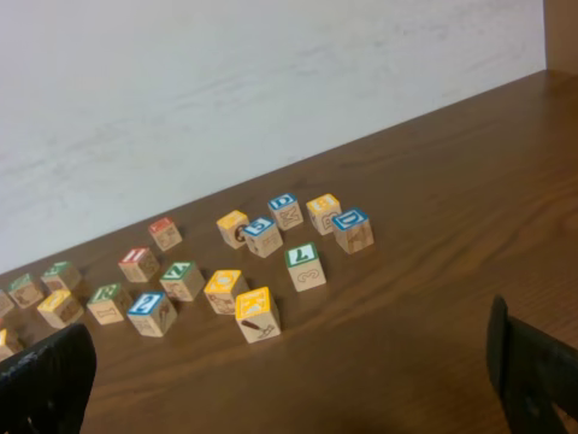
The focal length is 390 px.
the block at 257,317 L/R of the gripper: left
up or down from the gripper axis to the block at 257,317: down
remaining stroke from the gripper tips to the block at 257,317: 7.3 in
